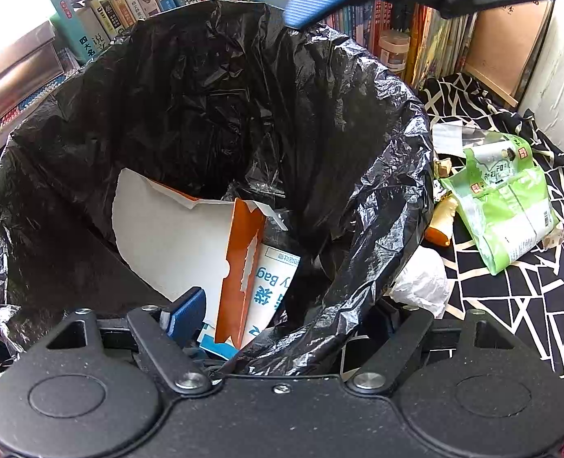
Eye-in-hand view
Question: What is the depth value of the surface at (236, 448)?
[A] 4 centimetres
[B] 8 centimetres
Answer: A

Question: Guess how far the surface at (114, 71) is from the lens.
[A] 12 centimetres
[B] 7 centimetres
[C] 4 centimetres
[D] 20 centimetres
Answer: D

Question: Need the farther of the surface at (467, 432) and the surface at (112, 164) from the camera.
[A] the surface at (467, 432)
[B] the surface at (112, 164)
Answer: B

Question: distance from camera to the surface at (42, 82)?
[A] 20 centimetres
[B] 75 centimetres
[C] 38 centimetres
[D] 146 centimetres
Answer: A

